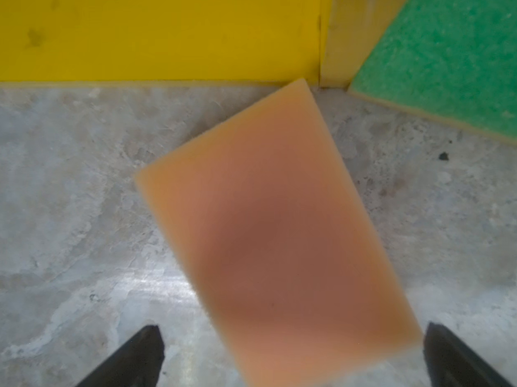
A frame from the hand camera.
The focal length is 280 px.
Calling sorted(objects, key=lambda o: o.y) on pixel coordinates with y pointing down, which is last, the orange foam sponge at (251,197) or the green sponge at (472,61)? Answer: The orange foam sponge
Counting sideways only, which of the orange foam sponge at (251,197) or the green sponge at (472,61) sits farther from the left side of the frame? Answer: The green sponge
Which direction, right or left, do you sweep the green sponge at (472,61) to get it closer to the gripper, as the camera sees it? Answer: Left
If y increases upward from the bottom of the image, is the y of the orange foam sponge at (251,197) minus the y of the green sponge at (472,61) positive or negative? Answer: Negative
